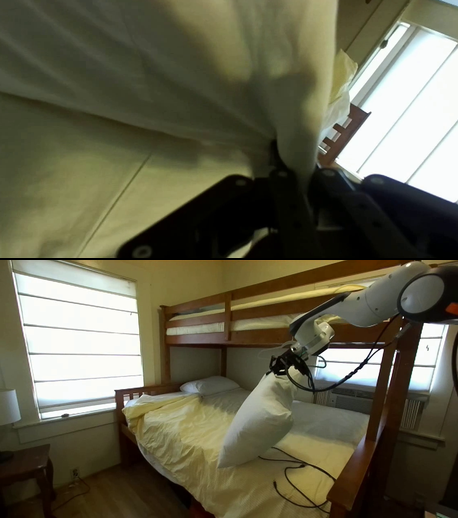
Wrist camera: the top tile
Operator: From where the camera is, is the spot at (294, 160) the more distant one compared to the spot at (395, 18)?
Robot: Nope.
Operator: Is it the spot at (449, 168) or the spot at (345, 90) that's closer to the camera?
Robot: The spot at (345, 90).
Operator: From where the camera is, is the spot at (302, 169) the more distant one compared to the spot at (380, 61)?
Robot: Nope.
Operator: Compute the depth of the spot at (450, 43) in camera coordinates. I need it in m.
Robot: 1.71 m.
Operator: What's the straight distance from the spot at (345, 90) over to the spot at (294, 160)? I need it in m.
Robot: 1.30 m.
